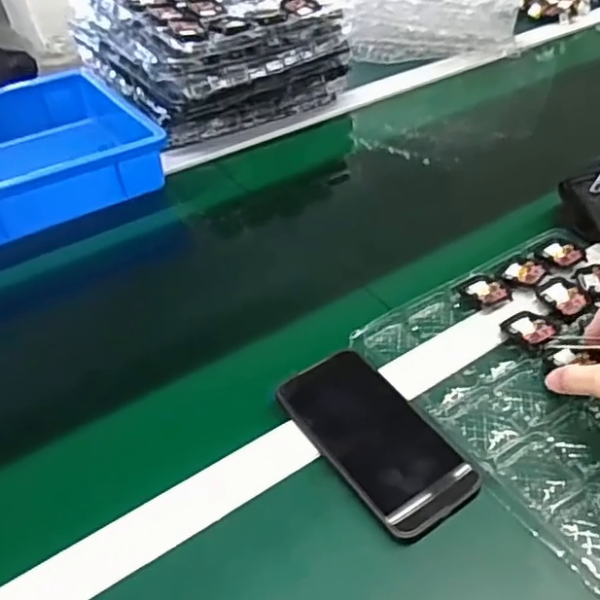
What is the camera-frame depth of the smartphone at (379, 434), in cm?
47.8
